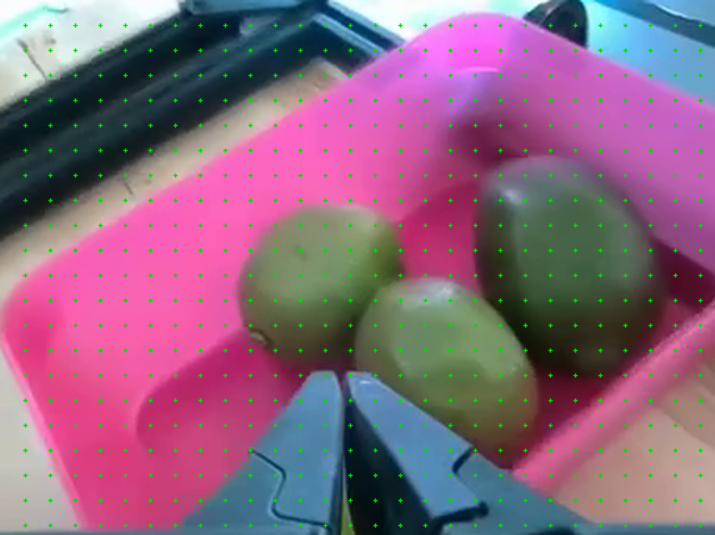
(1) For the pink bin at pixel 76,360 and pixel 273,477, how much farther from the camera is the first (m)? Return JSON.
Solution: {"answer_m": 0.117}
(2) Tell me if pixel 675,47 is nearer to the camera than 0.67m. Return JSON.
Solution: {"answer": false}
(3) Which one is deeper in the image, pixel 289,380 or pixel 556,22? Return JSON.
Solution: {"answer": "pixel 556,22"}
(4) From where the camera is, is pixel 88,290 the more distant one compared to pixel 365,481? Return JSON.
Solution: {"answer": true}
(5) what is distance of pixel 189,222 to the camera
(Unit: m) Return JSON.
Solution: {"answer_m": 0.192}
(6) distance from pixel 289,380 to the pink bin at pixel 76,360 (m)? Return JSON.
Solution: {"answer_m": 0.069}
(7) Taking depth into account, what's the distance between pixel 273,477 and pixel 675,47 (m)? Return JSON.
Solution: {"answer_m": 1.777}
